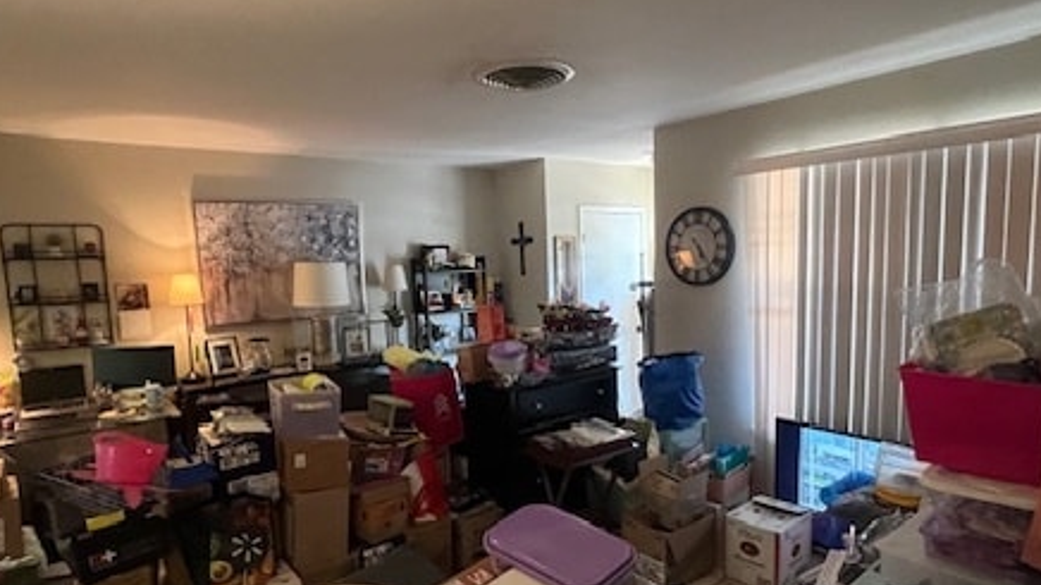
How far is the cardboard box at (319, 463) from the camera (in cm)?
236.1
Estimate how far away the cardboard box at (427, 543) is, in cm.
273.6
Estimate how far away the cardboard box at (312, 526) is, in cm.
238.9
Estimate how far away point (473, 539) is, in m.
2.850
